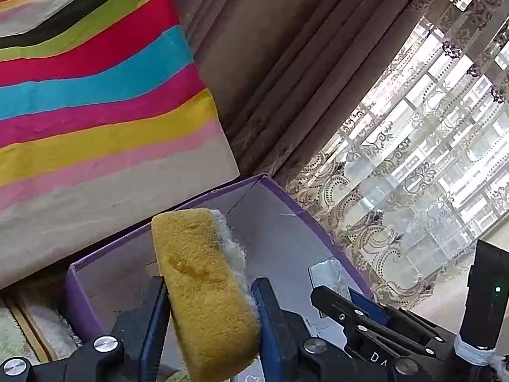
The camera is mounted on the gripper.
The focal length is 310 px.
- closer to camera (the yellow sponge at pixel <204, 294> vs the rainbow-striped cloth at pixel <11, 95>): the yellow sponge
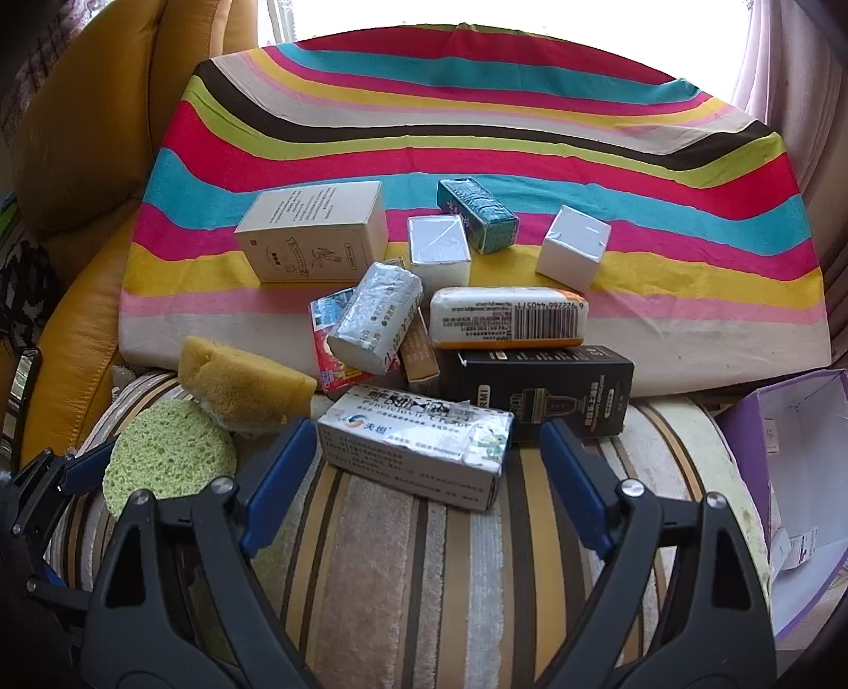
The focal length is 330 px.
- closer to camera (the teal box at pixel <477, 212> vs the black box at pixel <546, 387>): the black box
